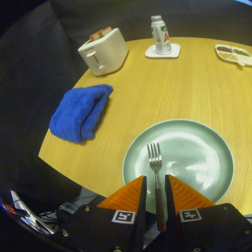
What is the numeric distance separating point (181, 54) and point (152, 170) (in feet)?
1.444

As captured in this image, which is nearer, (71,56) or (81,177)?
(81,177)

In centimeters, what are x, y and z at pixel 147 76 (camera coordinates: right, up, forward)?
(5.8, 17.1, 35.5)

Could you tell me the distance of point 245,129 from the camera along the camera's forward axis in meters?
0.172

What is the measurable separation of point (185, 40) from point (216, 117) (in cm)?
48.3

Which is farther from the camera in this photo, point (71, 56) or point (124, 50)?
point (71, 56)

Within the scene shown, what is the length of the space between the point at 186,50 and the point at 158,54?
11.2 centimetres

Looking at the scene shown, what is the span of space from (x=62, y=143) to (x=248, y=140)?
0.485 m

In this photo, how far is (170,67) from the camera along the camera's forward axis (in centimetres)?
33.9

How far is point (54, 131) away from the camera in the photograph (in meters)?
0.326

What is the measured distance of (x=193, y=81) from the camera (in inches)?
11.06

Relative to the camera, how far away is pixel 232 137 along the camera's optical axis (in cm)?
18.3

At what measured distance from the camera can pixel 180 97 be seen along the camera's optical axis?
27.6cm

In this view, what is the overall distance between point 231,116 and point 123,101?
27.1 cm

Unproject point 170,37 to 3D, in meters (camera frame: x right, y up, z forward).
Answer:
(0.186, 0.516, 0.452)

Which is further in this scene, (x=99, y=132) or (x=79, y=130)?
(x=99, y=132)

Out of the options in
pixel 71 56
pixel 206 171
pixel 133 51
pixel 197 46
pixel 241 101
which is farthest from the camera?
pixel 71 56

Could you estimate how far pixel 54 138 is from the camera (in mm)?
381

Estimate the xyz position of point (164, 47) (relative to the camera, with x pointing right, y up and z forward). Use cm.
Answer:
(11.5, 31.8, 34.5)

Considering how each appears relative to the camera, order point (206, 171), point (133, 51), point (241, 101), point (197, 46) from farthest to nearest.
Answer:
1. point (133, 51)
2. point (197, 46)
3. point (241, 101)
4. point (206, 171)

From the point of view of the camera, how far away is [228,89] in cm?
22.7

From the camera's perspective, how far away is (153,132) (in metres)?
0.242

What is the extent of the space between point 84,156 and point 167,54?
452mm
